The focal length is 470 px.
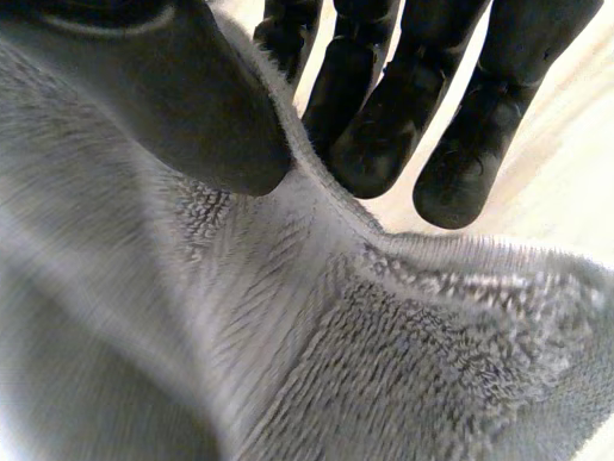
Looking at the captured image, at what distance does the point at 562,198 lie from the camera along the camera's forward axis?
53.0 centimetres

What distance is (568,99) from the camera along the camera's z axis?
0.564m

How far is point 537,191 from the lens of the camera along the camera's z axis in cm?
54.0

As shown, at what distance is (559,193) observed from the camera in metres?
0.533

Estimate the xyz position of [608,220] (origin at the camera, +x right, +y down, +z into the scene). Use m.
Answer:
(0.326, -0.010, 0.507)

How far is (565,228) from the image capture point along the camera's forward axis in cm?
51.3

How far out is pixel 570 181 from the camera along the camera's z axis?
534 mm

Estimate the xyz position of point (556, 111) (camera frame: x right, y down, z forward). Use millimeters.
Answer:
(300, -144, 565)

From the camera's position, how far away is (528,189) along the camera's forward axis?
0.543 metres

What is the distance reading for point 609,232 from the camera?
0.502m

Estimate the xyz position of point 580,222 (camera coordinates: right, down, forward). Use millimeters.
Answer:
(299, -9, 514)

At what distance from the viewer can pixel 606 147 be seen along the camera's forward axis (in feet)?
1.747
